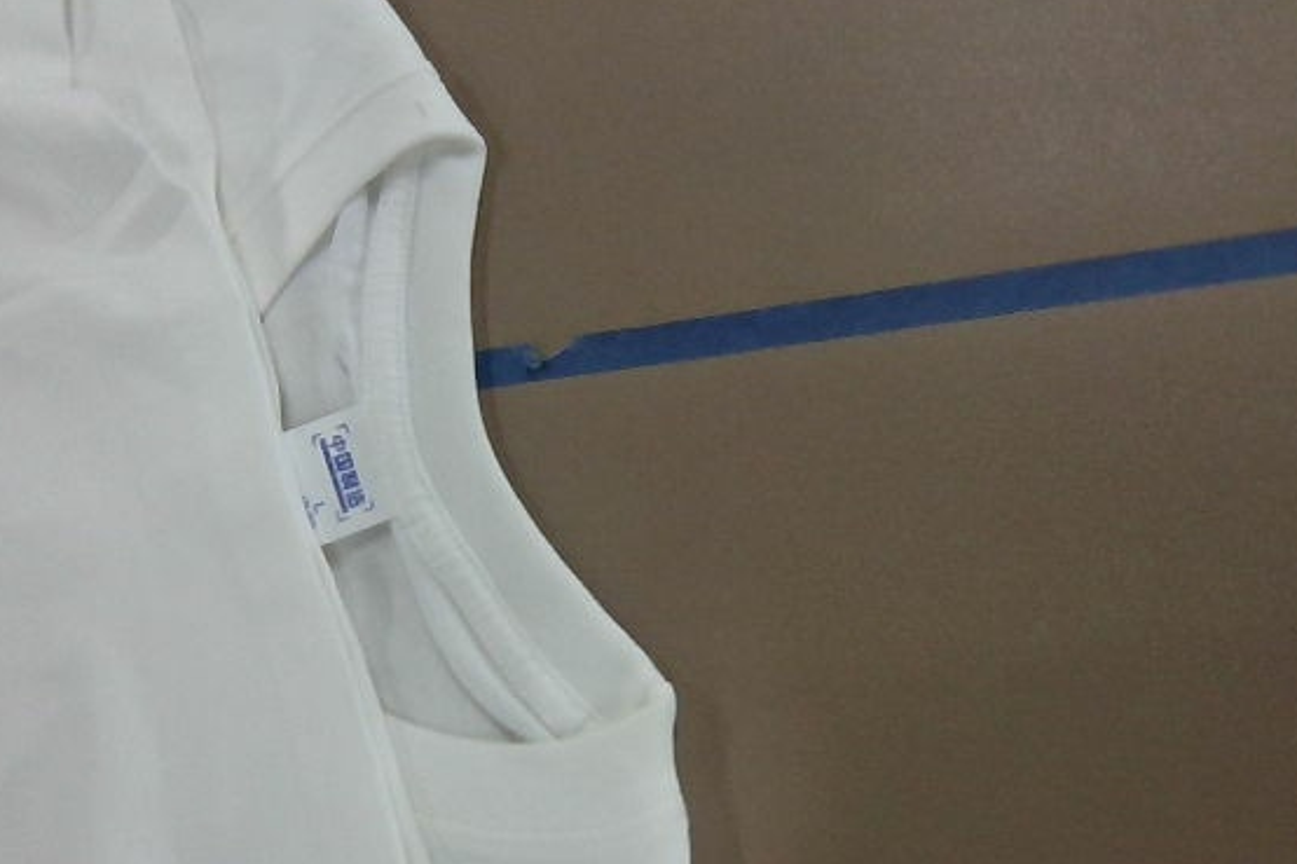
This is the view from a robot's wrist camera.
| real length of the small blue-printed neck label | 3.0 cm. |
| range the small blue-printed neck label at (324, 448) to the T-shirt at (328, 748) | 7.3 cm. |
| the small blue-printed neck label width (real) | 2.0 cm. |
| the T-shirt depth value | 25.8 cm. |
